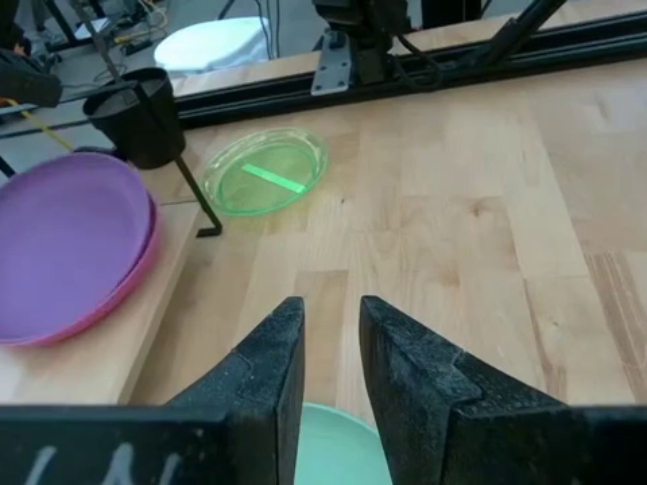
> Which object lies further away from the lens, the spot at pixel <22, 348> or the spot at pixel <317, 125>? Tell me briefly.
The spot at pixel <317, 125> is deeper.
> Tell me the distance from the viewpoint to the spot at pixel <378, 108>. Tell me briefly.
It's about 0.565 meters away.
> What's the range from the camera to the spot at pixel <348, 177>? Tell me briefly.
I'd say 0.484 meters.
> How far away from the viewer does the spot at pixel <543, 63> sit? Tell me briefly.
0.530 meters or so.
